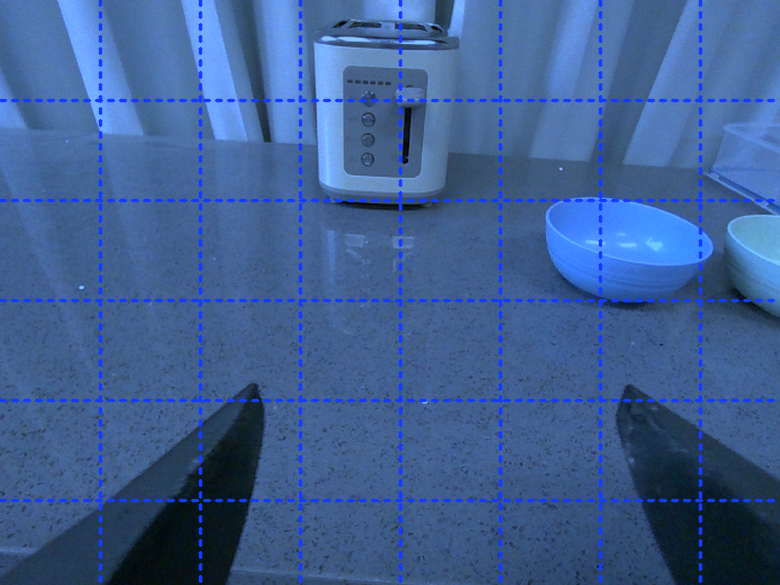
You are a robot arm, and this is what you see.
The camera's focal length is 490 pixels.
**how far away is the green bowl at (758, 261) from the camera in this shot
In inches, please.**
15.3

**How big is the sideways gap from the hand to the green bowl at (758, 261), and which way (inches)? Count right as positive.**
+11.4

